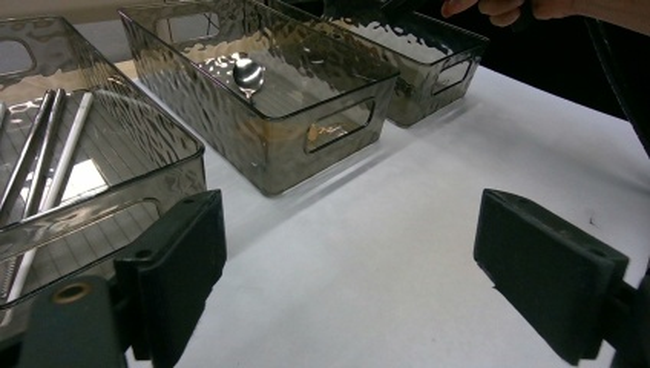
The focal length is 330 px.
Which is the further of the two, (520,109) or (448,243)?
(520,109)

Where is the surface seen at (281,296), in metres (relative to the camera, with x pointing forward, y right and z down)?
(0.212, -0.027, 0.072)

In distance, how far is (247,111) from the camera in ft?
0.771

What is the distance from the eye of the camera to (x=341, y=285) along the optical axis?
22.2 cm

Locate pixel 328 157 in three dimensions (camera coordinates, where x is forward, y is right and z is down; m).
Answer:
(0.299, 0.005, -0.024)

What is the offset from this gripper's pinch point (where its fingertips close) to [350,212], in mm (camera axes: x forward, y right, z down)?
(161, 11, 17)

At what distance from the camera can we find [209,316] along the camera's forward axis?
0.197 metres

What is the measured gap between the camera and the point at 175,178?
18.4cm

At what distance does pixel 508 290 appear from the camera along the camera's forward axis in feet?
0.277

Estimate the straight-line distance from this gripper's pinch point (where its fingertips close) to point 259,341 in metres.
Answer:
0.123

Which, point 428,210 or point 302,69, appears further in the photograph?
point 302,69

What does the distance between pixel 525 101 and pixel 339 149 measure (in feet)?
1.111

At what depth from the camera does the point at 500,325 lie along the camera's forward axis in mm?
214

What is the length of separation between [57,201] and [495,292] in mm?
322

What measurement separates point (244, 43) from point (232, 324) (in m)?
0.389

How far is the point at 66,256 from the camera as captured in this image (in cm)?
21.0

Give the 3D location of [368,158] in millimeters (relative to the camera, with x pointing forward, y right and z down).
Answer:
(330, 45, -25)

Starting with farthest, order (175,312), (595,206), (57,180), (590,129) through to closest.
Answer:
1. (590,129)
2. (595,206)
3. (57,180)
4. (175,312)

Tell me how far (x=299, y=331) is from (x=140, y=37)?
0.314m

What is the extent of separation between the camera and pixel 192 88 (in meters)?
0.288

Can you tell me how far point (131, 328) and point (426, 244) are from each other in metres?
0.228

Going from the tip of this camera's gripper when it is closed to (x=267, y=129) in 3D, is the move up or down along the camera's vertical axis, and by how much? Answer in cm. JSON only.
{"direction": "up", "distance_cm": 4.4}

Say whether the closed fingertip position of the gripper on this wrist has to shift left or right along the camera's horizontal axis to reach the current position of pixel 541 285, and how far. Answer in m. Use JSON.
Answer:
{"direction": "right", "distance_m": 0.038}

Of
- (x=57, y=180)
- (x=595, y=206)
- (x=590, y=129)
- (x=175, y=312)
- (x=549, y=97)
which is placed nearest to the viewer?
(x=175, y=312)

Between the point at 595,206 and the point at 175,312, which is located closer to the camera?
the point at 175,312

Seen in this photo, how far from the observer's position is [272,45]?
0.422 meters
